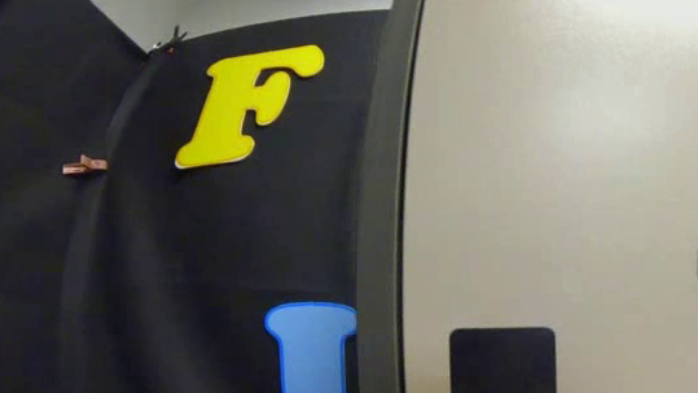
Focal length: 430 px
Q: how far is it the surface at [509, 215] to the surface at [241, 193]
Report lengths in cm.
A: about 63.2 cm
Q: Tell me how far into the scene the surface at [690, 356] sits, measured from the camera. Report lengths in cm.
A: about 10.3 cm
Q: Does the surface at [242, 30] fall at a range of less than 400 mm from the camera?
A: nope
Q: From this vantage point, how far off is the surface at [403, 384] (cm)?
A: about 13.8 cm
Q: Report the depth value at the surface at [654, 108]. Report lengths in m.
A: about 0.148 m
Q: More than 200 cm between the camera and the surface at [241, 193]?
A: nope
